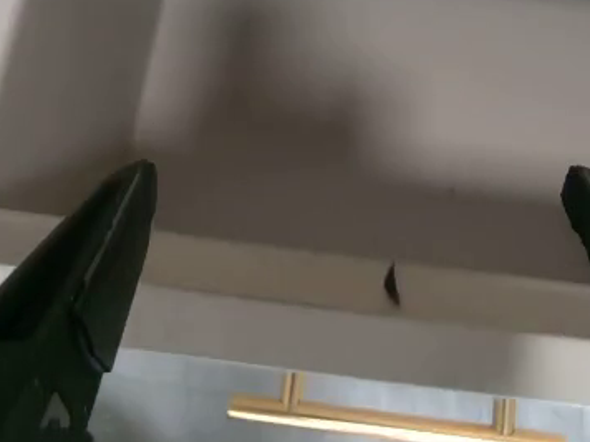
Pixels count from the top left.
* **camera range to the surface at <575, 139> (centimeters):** 35.0
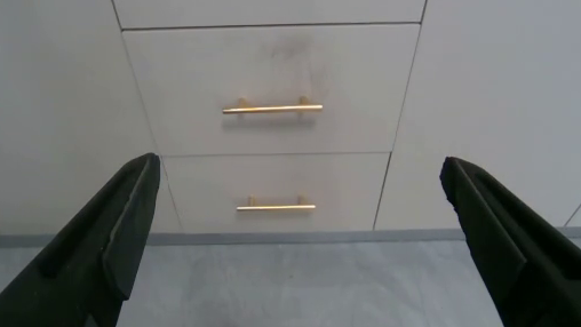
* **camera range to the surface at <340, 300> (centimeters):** 74.9
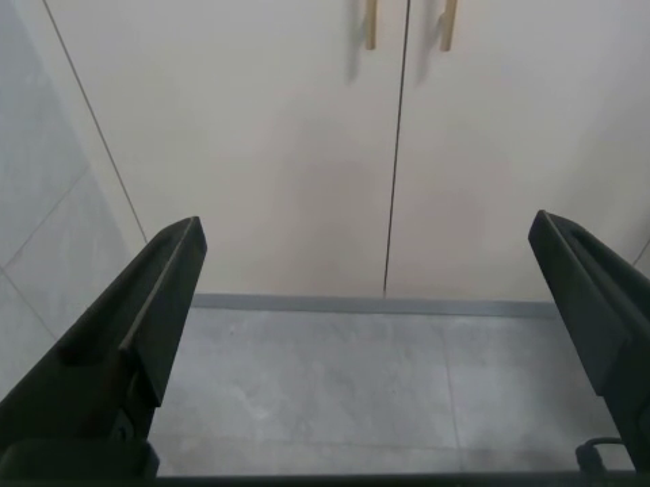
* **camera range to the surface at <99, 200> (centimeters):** 65.2
